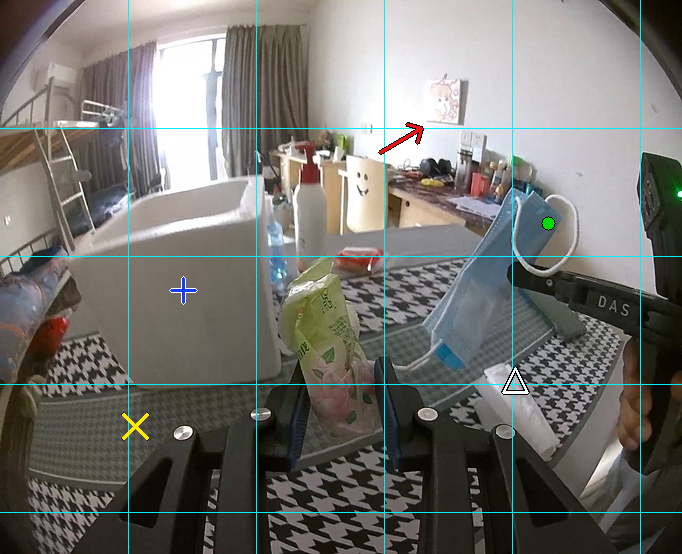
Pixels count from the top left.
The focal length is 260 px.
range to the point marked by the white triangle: 8.9 in
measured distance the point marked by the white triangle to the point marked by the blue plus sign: 12.6 in
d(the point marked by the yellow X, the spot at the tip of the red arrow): 74.8 in
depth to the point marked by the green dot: 5.3 in
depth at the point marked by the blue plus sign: 6.5 in
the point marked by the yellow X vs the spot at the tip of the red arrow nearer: The point marked by the yellow X
